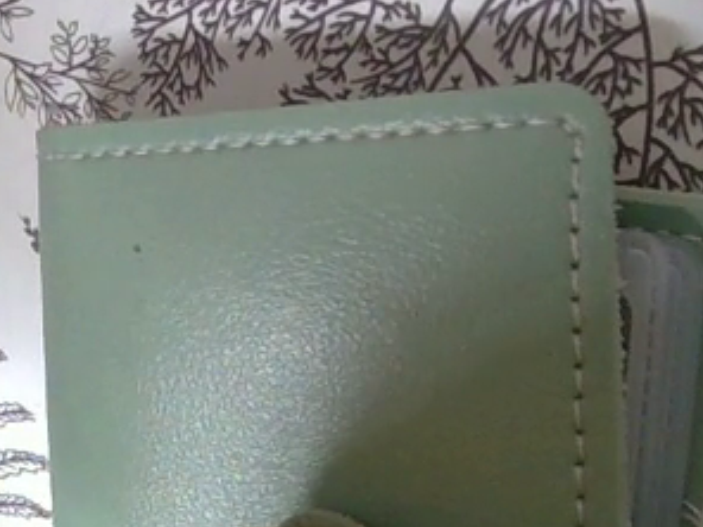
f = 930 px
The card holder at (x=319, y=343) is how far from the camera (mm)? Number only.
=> 86
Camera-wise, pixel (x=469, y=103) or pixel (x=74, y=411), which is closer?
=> pixel (x=469, y=103)
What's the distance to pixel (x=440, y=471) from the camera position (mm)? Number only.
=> 83
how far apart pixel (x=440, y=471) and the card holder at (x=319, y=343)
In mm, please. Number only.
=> 16
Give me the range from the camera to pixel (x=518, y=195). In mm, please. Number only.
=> 77
